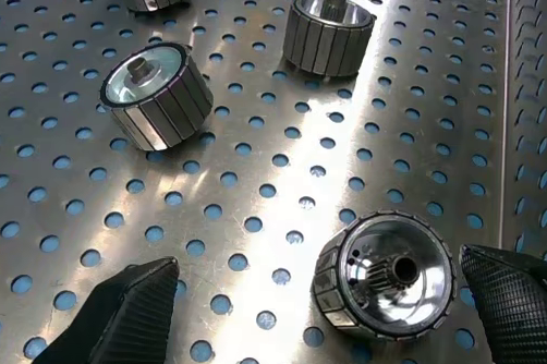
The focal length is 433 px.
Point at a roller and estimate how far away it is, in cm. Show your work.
Pixel: (385, 276)
Opposite edges: (376, 335), (392, 212)
Size in the image = √((392 − 376)² + (335 − 212)²) = 124 px
True size ≈ 3.2 cm
Distance from the camera = focal length × true size / size in the image = 433 × 3.2 / 124 = 11.2 cm
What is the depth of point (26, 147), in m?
0.151
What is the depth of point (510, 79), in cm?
19.1
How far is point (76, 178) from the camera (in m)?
0.144
